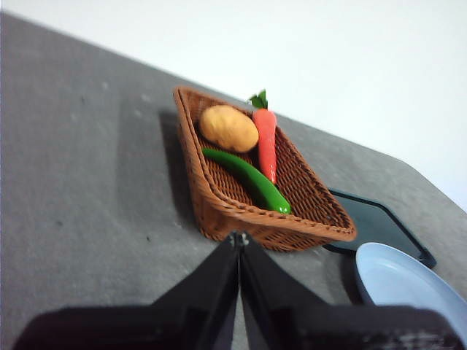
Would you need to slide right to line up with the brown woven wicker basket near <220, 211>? no
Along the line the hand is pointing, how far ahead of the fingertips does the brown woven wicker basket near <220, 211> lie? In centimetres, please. 14.6 centimetres
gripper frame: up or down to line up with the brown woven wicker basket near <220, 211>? down
